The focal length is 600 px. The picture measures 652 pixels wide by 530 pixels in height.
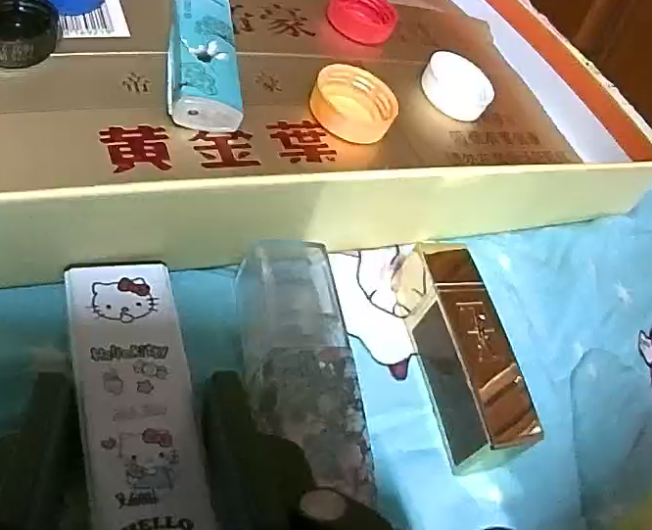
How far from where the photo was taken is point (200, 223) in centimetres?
13.4

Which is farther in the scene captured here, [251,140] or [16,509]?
[251,140]

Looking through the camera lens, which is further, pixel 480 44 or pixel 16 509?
pixel 480 44

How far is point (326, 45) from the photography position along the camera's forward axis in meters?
0.23

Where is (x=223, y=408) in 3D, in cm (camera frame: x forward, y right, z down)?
(10.8, -1.8, 2.7)

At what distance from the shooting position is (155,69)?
18.8 cm

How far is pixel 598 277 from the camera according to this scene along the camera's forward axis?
0.21 metres

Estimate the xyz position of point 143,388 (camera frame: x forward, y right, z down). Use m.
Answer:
(0.117, -0.036, 0.026)

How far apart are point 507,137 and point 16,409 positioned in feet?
0.71

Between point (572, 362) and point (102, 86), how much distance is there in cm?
17.5

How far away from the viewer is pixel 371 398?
148 mm

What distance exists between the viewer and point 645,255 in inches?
9.52

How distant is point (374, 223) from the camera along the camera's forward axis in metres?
0.16

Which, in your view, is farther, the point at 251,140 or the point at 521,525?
the point at 251,140

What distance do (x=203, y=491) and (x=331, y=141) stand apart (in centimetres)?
12.9

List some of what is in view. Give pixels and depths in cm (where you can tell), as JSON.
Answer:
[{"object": "cardboard tray", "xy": [198, 237], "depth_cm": 13.8}, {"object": "gold box", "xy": [472, 364], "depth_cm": 14.5}, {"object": "teal box", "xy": [203, 46], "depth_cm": 18.6}, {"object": "white Hello Kitty box", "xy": [144, 433], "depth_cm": 11.1}, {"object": "glittery clear tube", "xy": [301, 364]}]

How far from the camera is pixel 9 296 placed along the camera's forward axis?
12.6 cm

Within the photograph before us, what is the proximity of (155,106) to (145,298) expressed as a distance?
3.03 inches
